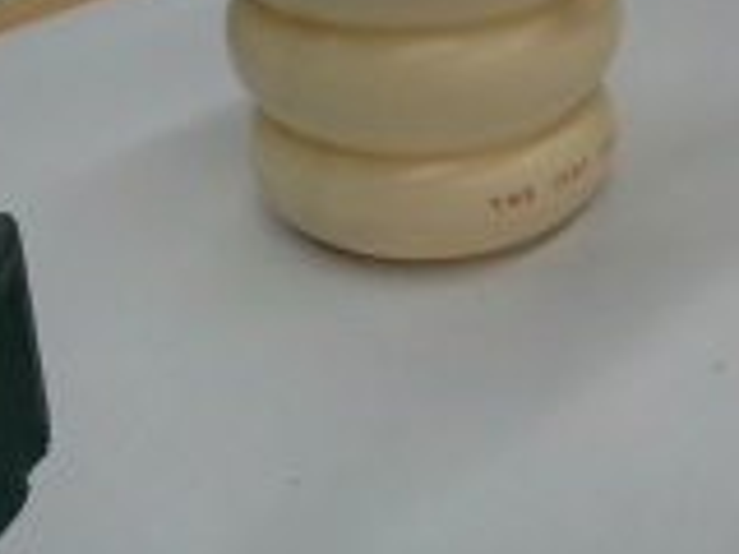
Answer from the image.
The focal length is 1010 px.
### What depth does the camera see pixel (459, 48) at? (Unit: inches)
9 inches

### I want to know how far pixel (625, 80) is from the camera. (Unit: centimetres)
35 centimetres

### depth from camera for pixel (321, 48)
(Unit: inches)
9 inches

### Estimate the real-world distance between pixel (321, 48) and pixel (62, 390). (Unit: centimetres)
10 centimetres

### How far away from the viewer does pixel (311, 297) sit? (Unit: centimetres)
26 centimetres

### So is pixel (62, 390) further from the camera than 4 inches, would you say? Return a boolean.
True

